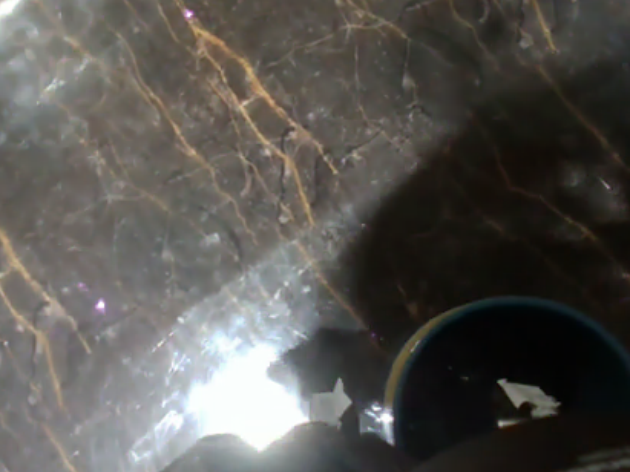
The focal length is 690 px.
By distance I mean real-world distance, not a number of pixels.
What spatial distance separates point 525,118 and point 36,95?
0.244 metres

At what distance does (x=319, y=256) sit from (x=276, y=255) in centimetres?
2.1

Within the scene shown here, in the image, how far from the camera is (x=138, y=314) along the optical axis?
1.091 ft

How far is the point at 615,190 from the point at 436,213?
8.6cm

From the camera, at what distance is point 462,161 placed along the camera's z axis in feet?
1.118

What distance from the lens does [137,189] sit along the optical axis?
1.123 feet

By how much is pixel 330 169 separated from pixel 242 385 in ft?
0.370

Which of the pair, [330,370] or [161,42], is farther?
[161,42]

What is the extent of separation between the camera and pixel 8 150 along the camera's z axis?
0.347m

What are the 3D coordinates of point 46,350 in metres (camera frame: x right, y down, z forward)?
(-0.129, 0.055, 0.331)

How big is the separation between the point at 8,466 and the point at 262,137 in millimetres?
198

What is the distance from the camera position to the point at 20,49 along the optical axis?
355 millimetres

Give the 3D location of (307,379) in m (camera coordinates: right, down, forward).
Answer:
(-0.004, 0.068, 0.326)

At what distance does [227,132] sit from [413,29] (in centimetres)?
10.6

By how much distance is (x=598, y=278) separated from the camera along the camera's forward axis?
33.0 cm

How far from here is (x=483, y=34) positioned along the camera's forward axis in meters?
0.351

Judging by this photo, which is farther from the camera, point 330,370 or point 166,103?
point 166,103

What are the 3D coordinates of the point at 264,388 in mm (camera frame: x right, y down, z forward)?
(-24, 72, 326)

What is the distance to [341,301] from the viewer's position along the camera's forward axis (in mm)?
332

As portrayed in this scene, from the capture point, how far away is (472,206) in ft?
1.107
